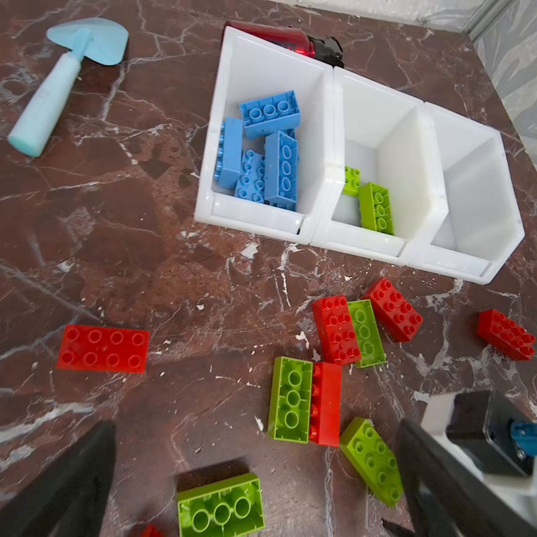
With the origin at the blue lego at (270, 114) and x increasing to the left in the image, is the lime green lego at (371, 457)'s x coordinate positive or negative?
negative
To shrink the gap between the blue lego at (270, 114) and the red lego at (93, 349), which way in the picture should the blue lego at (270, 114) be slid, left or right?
left
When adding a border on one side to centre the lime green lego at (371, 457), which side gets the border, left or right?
right
